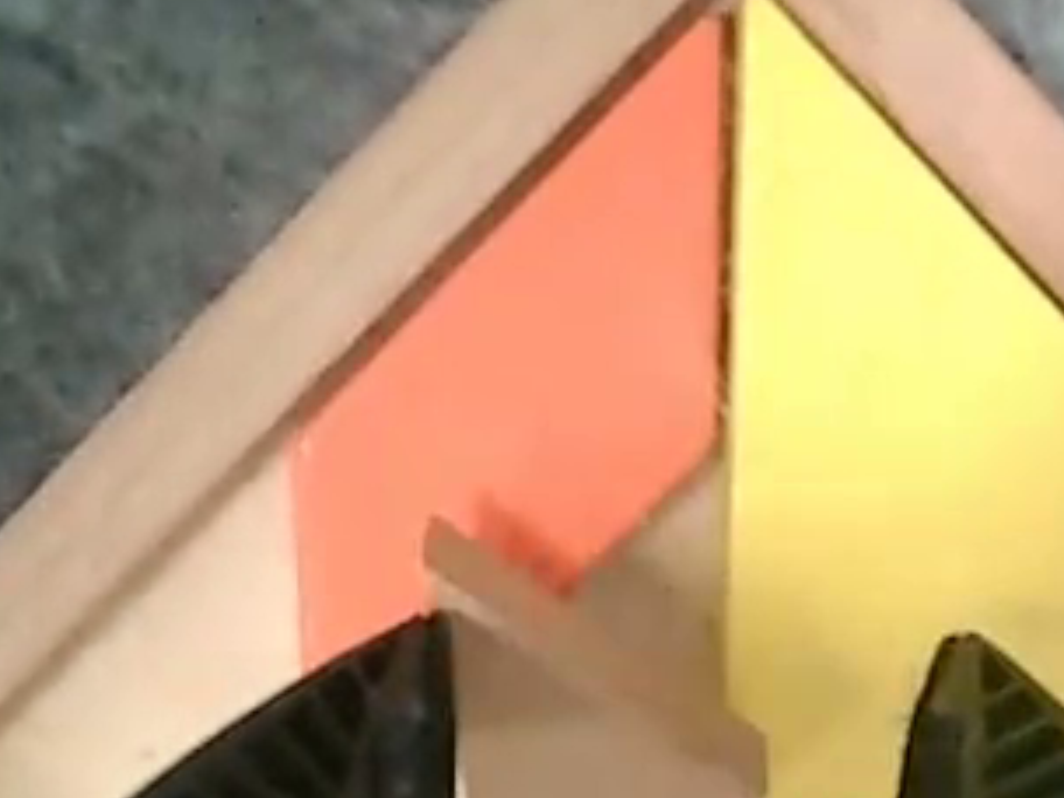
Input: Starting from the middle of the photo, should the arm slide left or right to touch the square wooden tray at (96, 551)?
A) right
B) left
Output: B
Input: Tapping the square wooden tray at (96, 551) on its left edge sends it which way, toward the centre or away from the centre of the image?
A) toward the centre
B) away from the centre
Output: A
